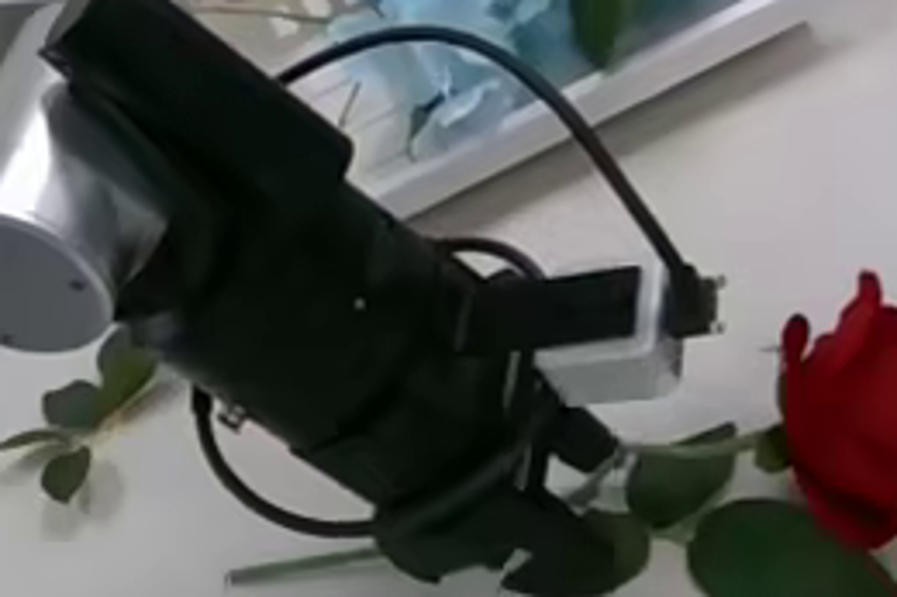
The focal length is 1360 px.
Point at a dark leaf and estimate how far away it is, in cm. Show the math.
Position in the image: (746, 560)
Edge pixels: (691, 564), (878, 564)
Size in pixels = 878 - 691 = 187 px
Actual size: about 6.4 cm
Depth = focal length * actual size / size in pixels = 1360 * 6.4 / 187 = 46.5 cm
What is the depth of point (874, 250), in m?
0.581
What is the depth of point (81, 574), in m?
0.649
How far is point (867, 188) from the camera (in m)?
0.610
